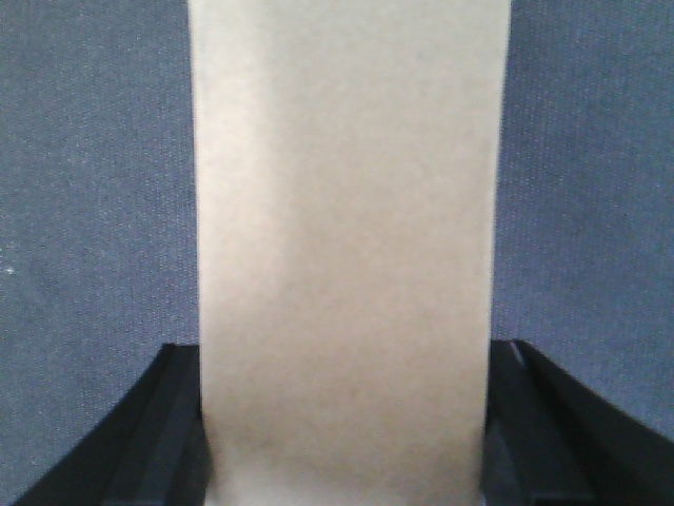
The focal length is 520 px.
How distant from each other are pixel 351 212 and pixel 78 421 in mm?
252

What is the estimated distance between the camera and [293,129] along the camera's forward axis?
3.58 inches

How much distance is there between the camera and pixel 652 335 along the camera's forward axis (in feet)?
0.794

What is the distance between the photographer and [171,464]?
0.230ft

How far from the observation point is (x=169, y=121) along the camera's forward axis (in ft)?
0.811

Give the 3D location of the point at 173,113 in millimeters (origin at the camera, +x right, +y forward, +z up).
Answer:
(-77, 246, 58)

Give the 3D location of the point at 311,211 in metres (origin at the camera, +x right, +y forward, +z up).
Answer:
(-0.004, 0.093, 0.004)

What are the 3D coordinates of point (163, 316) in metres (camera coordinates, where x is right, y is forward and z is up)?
(-0.087, 0.263, -0.041)

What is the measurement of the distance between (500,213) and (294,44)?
0.172 m

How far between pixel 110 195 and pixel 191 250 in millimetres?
47

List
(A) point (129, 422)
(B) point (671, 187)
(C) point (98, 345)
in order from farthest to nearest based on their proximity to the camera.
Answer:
(C) point (98, 345), (B) point (671, 187), (A) point (129, 422)

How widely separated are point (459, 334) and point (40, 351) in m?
0.253

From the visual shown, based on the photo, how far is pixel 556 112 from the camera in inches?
9.09

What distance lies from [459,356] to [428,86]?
0.160 ft

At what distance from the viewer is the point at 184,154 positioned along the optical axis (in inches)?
9.79

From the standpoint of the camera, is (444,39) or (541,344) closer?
(444,39)

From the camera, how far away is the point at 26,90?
0.822ft

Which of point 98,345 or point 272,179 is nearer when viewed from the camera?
point 272,179

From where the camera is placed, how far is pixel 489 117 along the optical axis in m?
0.089

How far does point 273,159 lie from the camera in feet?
0.301

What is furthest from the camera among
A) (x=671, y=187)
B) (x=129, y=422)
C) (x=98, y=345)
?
(x=98, y=345)

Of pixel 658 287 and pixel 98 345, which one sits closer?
pixel 658 287

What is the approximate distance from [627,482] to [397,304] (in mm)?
44
